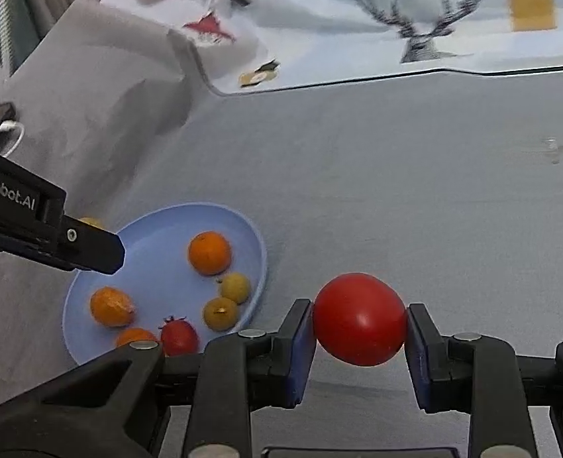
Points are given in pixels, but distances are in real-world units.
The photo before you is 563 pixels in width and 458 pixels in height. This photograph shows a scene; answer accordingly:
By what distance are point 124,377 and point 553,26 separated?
0.66 meters

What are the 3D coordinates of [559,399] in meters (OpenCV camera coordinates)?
(0.051, 0.034, 0.079)

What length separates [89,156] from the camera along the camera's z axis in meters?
0.52

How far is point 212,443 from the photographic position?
0.07 meters

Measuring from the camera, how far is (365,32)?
66.8 centimetres

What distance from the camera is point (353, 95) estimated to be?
1.934 feet

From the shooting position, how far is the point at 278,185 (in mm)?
509

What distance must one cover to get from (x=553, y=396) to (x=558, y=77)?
515mm

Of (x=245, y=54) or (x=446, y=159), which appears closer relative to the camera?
(x=446, y=159)

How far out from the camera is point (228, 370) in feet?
0.28

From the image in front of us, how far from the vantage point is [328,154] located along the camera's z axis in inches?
20.49

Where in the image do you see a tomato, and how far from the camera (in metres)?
(358,316), 0.128 metres

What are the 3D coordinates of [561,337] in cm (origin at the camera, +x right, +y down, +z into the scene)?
(18.6, 7.7, 29.2)

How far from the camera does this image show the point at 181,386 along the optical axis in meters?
0.09

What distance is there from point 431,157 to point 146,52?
0.37m

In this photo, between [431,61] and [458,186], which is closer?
[458,186]

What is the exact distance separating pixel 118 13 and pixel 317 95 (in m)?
0.28

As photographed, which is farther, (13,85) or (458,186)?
(13,85)
